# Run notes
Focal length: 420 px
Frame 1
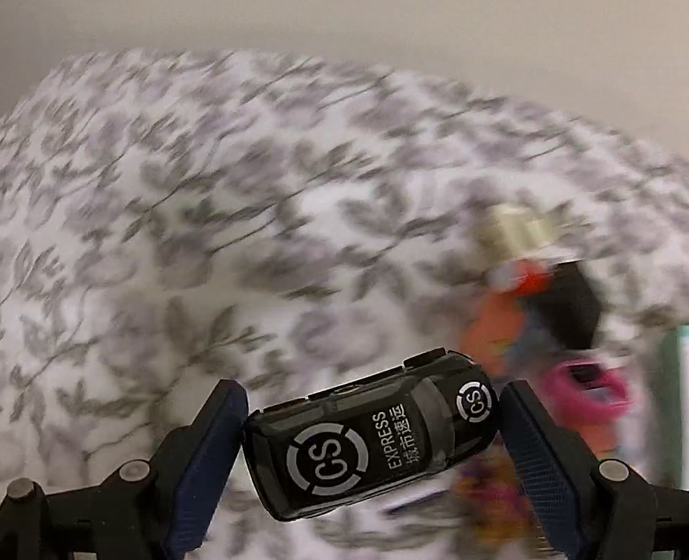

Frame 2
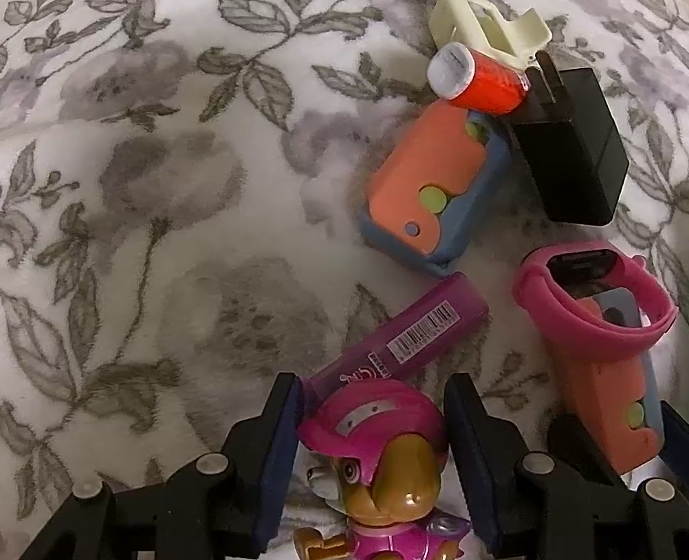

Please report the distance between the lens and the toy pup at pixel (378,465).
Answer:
0.100 metres
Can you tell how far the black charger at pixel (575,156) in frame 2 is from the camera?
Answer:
0.127 metres
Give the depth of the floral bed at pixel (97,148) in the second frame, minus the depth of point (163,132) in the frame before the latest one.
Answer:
-0.244 metres
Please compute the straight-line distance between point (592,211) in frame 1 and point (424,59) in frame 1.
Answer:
0.257 metres
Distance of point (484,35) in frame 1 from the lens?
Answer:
0.387 metres
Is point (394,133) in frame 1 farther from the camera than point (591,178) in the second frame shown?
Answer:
Yes
